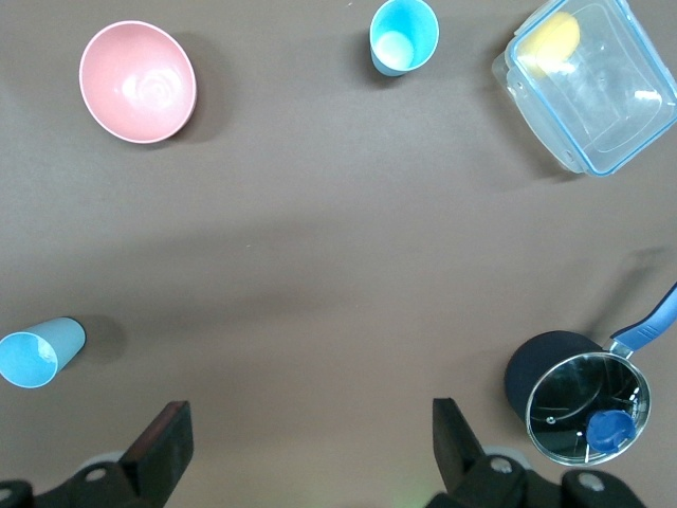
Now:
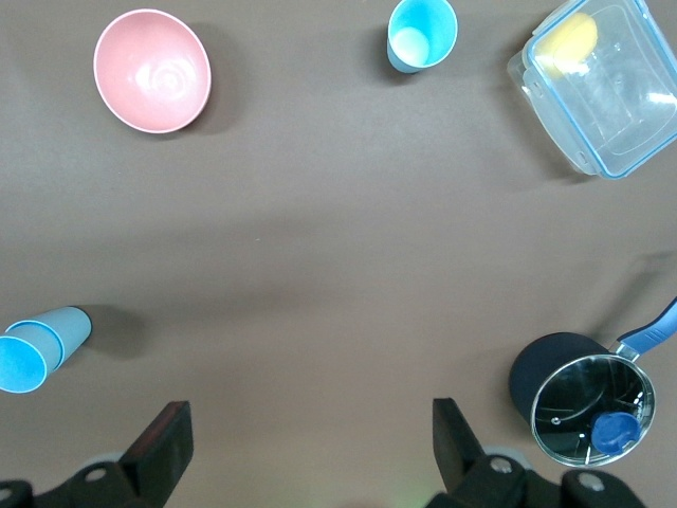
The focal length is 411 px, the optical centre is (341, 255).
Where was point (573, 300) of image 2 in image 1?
[566, 298]
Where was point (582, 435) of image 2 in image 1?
[579, 433]
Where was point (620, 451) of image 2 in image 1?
[616, 449]
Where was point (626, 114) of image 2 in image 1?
[612, 112]
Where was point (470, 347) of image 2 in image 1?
[464, 348]
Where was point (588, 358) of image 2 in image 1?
[581, 356]
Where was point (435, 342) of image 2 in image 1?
[428, 343]
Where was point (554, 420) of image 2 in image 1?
[549, 419]
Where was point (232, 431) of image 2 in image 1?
[228, 437]
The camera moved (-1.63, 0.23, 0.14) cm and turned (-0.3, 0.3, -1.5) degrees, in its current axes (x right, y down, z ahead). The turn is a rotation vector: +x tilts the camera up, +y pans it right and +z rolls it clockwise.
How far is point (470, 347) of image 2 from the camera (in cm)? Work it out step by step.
Same point in image 1: (464, 348)
Lens distortion: small
Corrected for the turn = (464, 348) rotated by (0.3, -0.3, 1.5) degrees = (459, 349)
Disparity in x = 459 − 470 = -11 px
Pixels from centre = 459 − 341 = 118 px
Depth = (focal length × move right − pixels from centre × move ahead) / disparity = (411 × (-1.63) − 118 × 0.14) / (-11) = (-669.93 − 16.52) / (-11) = -686.45 / (-11) = 62.4 cm
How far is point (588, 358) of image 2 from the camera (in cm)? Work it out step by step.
Same point in image 1: (581, 356)
Lens distortion: small
Corrected for the turn = (581, 356) rotated by (0.3, -0.3, 1.5) degrees = (575, 360)
Disparity in x = 575 − 588 = -13 px
Pixels from centre = 575 − 341 = 234 px
Depth = (focal length × move right − pixels from centre × move ahead) / disparity = (411 × (-1.63) − 234 × 0.14) / (-13) = (-669.93 − 32.76) / (-13) = -702.69 / (-13) = 54.1 cm
